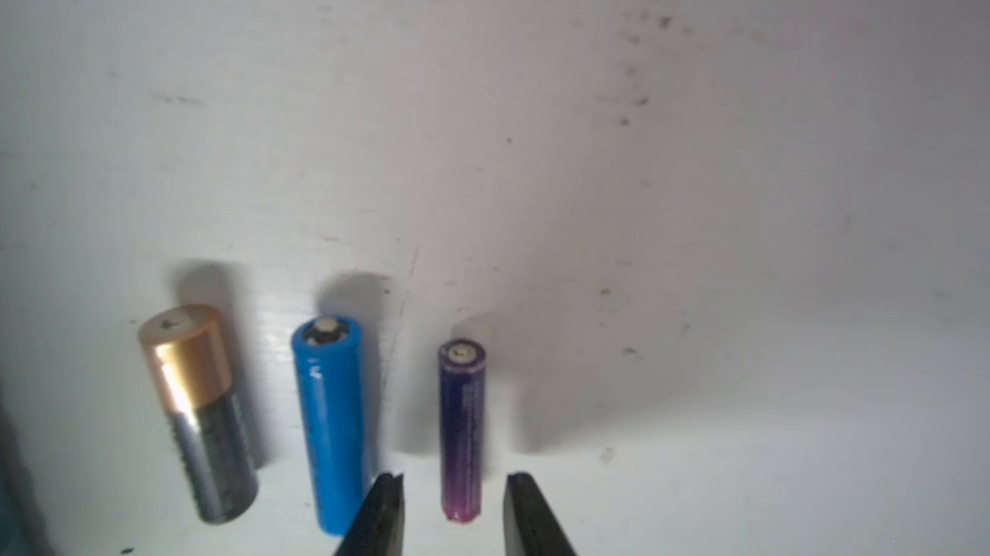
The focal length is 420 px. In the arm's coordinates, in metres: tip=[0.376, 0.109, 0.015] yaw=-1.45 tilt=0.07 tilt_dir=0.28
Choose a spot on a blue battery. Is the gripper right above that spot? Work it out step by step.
Blue battery: pixel (334, 425)
Spot straight below the gripper: (445, 492)
Offset right in the picture ≈ -0.022 m
Offset up in the picture ≈ 0.023 m
Picture right, in the arm's axes = (cos(yaw), sin(yaw)) = (cos(-1.45), sin(-1.45)) = (0.121, -0.993)
Picture up, in the arm's axes = (-sin(yaw), cos(yaw)) = (0.993, 0.121)
Move = offset right · picture right + offset up · picture up = -0.022 · (0.121, -0.993) + 0.023 · (0.993, 0.121) = (0.020, 0.025) m
Goal = tip + move = (0.376, 0.109) + (0.020, 0.025) = (0.396, 0.134) m
Length of the move = √(0.020² + 0.025²) = 0.032 m
Lined up (within 0.02 m)? 0.032 ≥ 0.02, so no
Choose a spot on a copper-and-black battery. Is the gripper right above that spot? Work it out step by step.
Copper-and-black battery: pixel (201, 411)
Spot straight below the gripper: (445, 492)
Offset right in the picture ≈ -0.049 m
Offset up in the picture ≈ 0.025 m
Picture right, in the arm's axes = (cos(yaw), sin(yaw)) = (cos(-1.45), sin(-1.45)) = (0.121, -0.993)
Picture up, in the arm's axes = (-sin(yaw), cos(yaw)) = (0.993, 0.121)
Move = offset right · picture right + offset up · picture up = -0.049 · (0.121, -0.993) + 0.025 · (0.993, 0.121) = (0.019, 0.052) m
Goal = tip + move = (0.376, 0.109) + (0.019, 0.052) = (0.395, 0.161) m
Length of the move = √(0.019² + 0.052²) = 0.055 m
Lined up (within 0.02 m)? 0.055 ≥ 0.02, so no
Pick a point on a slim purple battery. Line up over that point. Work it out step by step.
Slim purple battery: pixel (461, 428)
Spot straight below the gripper: (445, 492)
Offset right in the picture ≈ 0.003 m
Offset up in the picture ≈ 0.019 m
Picture right, in the arm's axes = (cos(yaw), sin(yaw)) = (cos(-1.45), sin(-1.45)) = (0.121, -0.993)
Picture up, in the arm's axes = (-sin(yaw), cos(yaw)) = (0.993, 0.121)
Move = offset right · picture right + offset up · picture up = 0.003 · (0.121, -0.993) + 0.019 · (0.993, 0.121) = (0.019, -0.001) m
Goal = tip + move = (0.376, 0.109) + (0.019, -0.001) = (0.395, 0.108) m
Length of the move = √(0.019² + (-0.001)²) = 0.019 m
Lined up already (within 0.02 m)? 0.019 < 0.02, so yes
